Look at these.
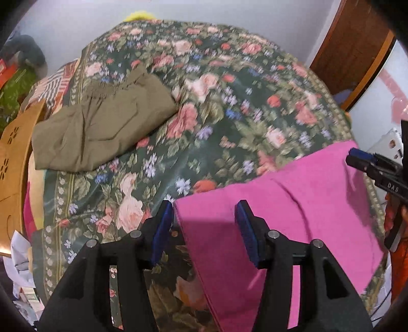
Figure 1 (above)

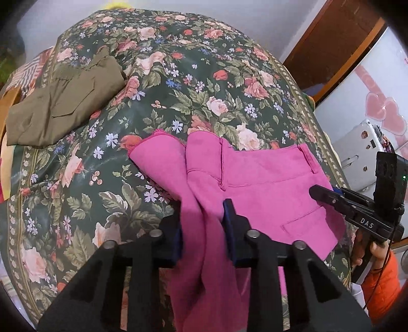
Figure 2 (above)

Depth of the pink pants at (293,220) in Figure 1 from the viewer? roughly 116 millimeters
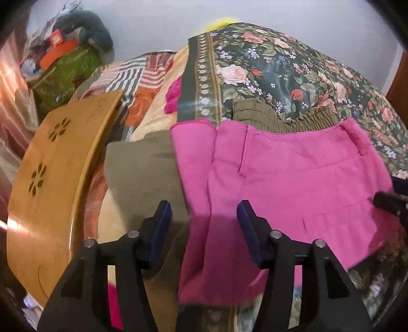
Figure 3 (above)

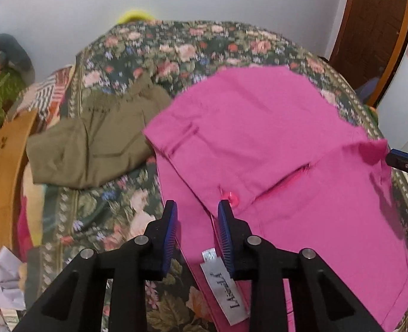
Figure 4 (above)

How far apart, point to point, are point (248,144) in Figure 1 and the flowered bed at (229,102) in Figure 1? roughly 69 millimeters
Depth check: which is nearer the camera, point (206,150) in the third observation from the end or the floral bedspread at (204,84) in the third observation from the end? point (206,150) in the third observation from the end
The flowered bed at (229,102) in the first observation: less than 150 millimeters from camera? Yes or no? no
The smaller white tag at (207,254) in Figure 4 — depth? roughly 137 millimeters
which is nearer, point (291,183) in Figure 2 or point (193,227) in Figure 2 point (193,227) in Figure 2
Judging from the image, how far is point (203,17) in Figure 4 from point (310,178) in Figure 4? roughly 1415 millimeters
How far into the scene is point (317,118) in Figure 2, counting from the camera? roughly 1095 millimeters
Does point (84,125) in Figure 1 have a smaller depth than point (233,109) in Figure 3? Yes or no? no
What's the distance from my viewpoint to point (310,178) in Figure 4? roughly 182 millimeters
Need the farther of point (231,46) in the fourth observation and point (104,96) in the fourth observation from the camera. point (231,46) in the fourth observation
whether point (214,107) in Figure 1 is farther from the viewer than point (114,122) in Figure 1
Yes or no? no
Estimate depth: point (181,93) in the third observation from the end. roughly 207 millimeters
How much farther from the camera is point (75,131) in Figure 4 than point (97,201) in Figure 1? 95 millimeters
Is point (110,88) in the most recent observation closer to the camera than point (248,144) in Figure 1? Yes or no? no
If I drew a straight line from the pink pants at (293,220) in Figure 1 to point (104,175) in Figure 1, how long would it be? roughly 262 millimeters
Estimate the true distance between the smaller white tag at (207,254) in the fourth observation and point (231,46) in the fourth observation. roughly 486 millimeters
